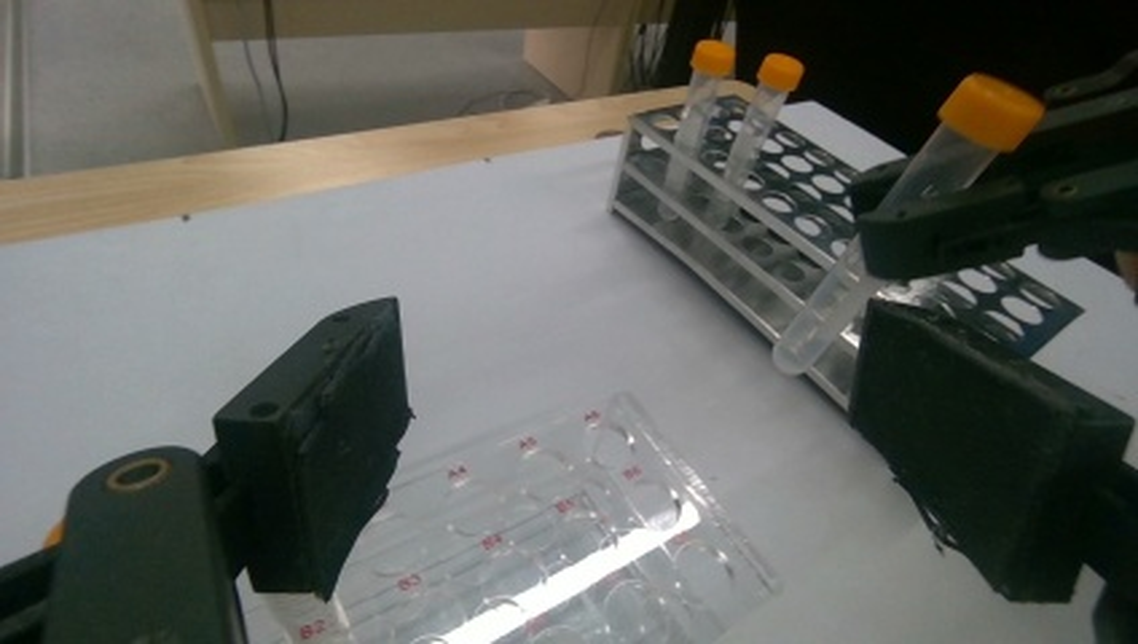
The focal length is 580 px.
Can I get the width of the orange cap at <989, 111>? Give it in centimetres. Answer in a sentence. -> Side to side, the width of the orange cap at <989, 111> is about 2 cm.
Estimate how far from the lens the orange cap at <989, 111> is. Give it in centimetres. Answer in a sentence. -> The range from the camera to the orange cap at <989, 111> is 15 cm.
